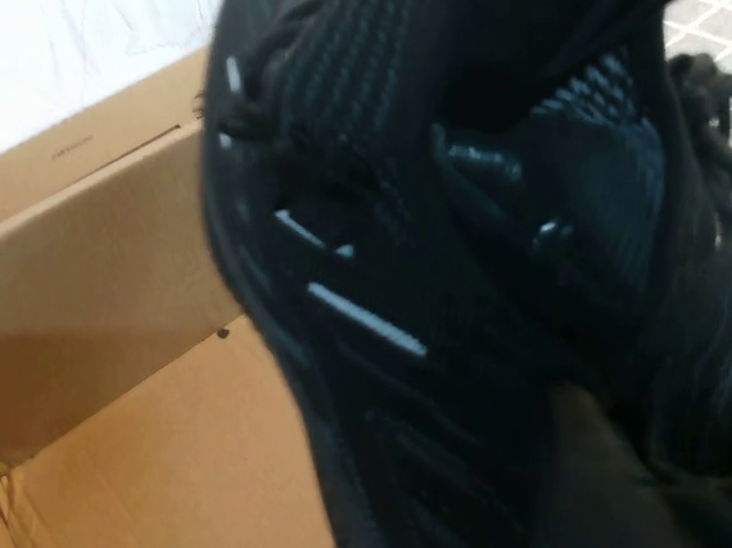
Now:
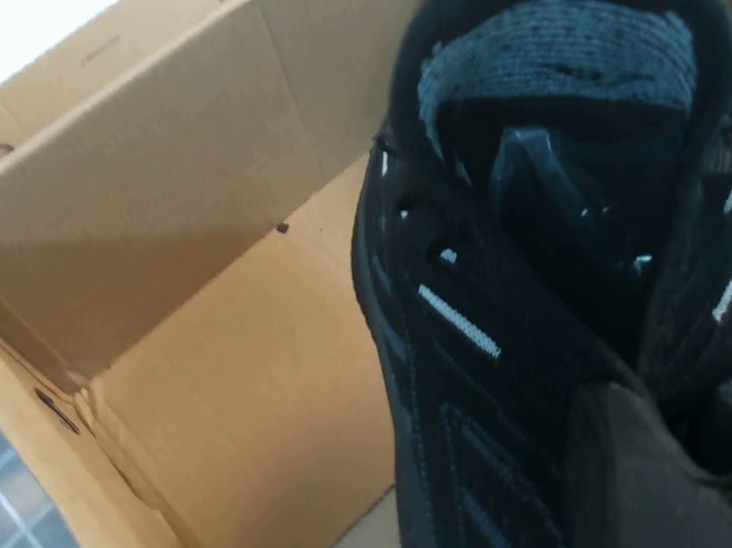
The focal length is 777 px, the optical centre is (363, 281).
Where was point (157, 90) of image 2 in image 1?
[111, 199]
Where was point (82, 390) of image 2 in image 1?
[3, 478]
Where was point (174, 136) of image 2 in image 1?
[123, 242]
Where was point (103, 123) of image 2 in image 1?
[55, 226]
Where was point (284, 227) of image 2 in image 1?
[224, 333]
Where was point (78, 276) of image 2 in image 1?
[12, 366]
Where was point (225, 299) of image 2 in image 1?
[157, 398]
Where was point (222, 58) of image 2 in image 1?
[178, 175]
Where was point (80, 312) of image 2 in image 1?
[9, 401]
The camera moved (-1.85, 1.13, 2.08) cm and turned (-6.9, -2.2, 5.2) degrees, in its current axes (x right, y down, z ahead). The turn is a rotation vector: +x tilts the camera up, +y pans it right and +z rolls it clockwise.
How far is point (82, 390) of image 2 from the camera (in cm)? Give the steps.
Match in image 1: (3, 478)
Lens distortion: small
Without the rotation = (3, 478) rotated by (6.9, 2.2, -5.2) degrees = (61, 408)
Shift in x = 61 - 82 = -21 px
Pixels from centre = 61 - 363 = -302 px
Depth = (focal length * move right - pixels from centre * move ahead) / shift = (777 * (-1.85) - (-302) * 2.08) / (-21) = (-1437.45 - (-628.16)) / (-21) = -809.29 / (-21) = 38.5 cm
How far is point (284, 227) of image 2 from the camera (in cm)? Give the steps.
Match in image 1: (224, 333)
Lens distortion: small
Without the rotation = (224, 333) rotated by (6.9, 2.2, -5.2) degrees = (256, 250)
Shift in x = 256 - 284 = -28 px
Pixels from centre = 256 - 363 = -107 px
Depth = (focal length * move right - pixels from centre * move ahead) / shift = (777 * (-1.85) - (-107) * 2.08) / (-28) = (-1437.45 - (-222.56)) / (-28) = -1214.89 / (-28) = 43.4 cm
